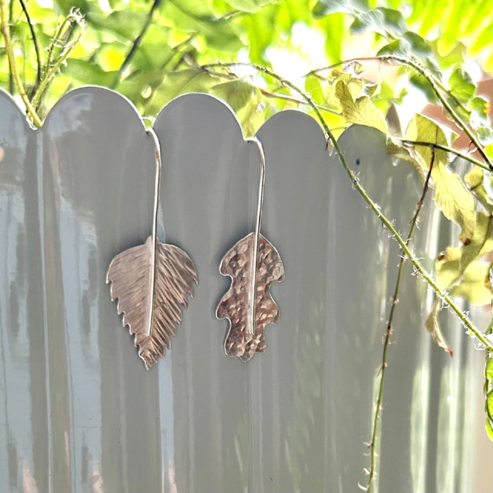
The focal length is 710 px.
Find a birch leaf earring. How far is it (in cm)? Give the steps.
Location: (151, 287)
Edges: (149, 368), (155, 133)
Span in pixels = sqrt((155 - 149)^2 + (368 - 133)^2) = 235 px
Actual span ≈ 4.7 cm
Depth = focal length * actual span / span in pixels = 710 * 4.7 / 235 = 14.2 cm
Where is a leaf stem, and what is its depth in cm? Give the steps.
Location: (154, 223)
Edges: (150, 336), (153, 129)
Span in pixels = sqrt((153 - 150)^2 + (336 - 129)^2) = 207 px
Actual span ≈ 4.0 cm
Depth = focal length * actual span / span in pixels = 710 * 4.0 / 207 = 13.7 cm
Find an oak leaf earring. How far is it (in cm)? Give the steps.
Location: (249, 285)
Edges: (243, 360), (259, 141)
Span in pixels = sqrt((259 - 243)^2 + (360 - 141)^2) = 220 px
Actual span ≈ 4.5 cm
Depth = focal length * actual span / span in pixels = 710 * 4.5 / 220 = 14.5 cm
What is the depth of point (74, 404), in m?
0.141
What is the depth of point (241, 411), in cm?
14.9
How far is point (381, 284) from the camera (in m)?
0.157
